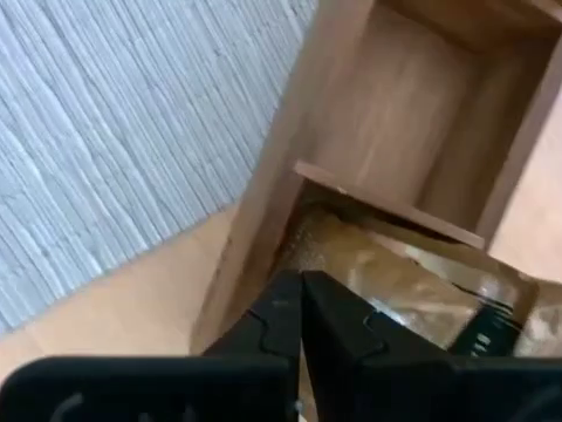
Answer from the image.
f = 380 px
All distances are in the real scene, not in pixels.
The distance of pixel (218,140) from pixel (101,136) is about 44 millimeters.
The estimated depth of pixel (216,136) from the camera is 149 millimeters.
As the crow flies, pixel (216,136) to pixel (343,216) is 60 millimeters.
